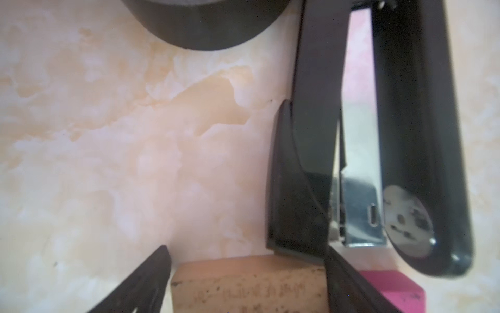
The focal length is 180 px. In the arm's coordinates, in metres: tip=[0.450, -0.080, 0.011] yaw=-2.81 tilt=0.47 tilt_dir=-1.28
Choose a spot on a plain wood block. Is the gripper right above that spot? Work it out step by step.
Plain wood block: at (249, 284)
Going straight down, the gripper lands at: (244, 254)
Offset right in the image: about 0.002 m
Offset up in the image: about -0.007 m
Image right, in the arm's axes = (cos(yaw), sin(yaw)) = (cos(-2.81), sin(-2.81)) = (-0.946, -0.326)
Image up, in the arm's axes = (-sin(yaw), cos(yaw)) = (0.326, -0.946)
Move = offset right * image right + offset up * image up = 0.002 * (-0.946, -0.326) + (-0.007) * (0.326, -0.946) = (-0.004, 0.006) m
Goal = tip + move = (0.450, -0.080) + (-0.004, 0.006) = (0.446, -0.074) m
Length of the move = sqrt((-0.004)^2 + 0.006^2) = 0.007 m
Lined up (within 0.02 m)? 0.007 < 0.02, so yes
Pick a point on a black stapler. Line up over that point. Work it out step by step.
Black stapler: at (405, 135)
Going straight down, the gripper lands at: (244, 254)
Offset right in the image: about 0.063 m
Offset up in the image: about 0.057 m
Image right, in the arm's axes = (cos(yaw), sin(yaw)) = (cos(-2.81), sin(-2.81)) = (-0.946, -0.326)
Image up, in the arm's axes = (-sin(yaw), cos(yaw)) = (0.326, -0.946)
Move = offset right * image right + offset up * image up = 0.063 * (-0.946, -0.326) + 0.057 * (0.326, -0.946) = (-0.041, -0.074) m
Goal = tip + move = (0.450, -0.080) + (-0.041, -0.074) = (0.409, -0.154) m
Length of the move = sqrt((-0.041)^2 + (-0.074)^2) = 0.085 m
Lined up already (within 0.02 m)? 0.085 >= 0.02, so no
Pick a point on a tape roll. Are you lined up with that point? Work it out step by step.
Tape roll: at (205, 24)
Going straight down, the gripper lands at: (244, 254)
Offset right in the image: about -0.018 m
Offset up in the image: about 0.105 m
Image right, in the arm's axes = (cos(yaw), sin(yaw)) = (cos(-2.81), sin(-2.81)) = (-0.946, -0.326)
Image up, in the arm's axes = (-sin(yaw), cos(yaw)) = (0.326, -0.946)
Move = offset right * image right + offset up * image up = -0.018 * (-0.946, -0.326) + 0.105 * (0.326, -0.946) = (0.051, -0.093) m
Goal = tip + move = (0.450, -0.080) + (0.051, -0.093) = (0.501, -0.173) m
Length of the move = sqrt(0.051^2 + (-0.093)^2) = 0.106 m
Lined up (within 0.02 m)? 0.106 >= 0.02, so no
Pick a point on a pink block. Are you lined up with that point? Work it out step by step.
Pink block: at (392, 287)
Going straight down, the gripper lands at: (244, 254)
Offset right in the image: about 0.071 m
Offset up in the image: about -0.010 m
Image right, in the arm's axes = (cos(yaw), sin(yaw)) = (cos(-2.81), sin(-2.81)) = (-0.946, -0.326)
Image up, in the arm's axes = (-sin(yaw), cos(yaw)) = (0.326, -0.946)
Move = offset right * image right + offset up * image up = 0.071 * (-0.946, -0.326) + (-0.010) * (0.326, -0.946) = (-0.070, -0.014) m
Goal = tip + move = (0.450, -0.080) + (-0.070, -0.014) = (0.380, -0.094) m
Length of the move = sqrt((-0.070)^2 + (-0.014)^2) = 0.071 m
Lined up (within 0.02 m)? 0.071 >= 0.02, so no
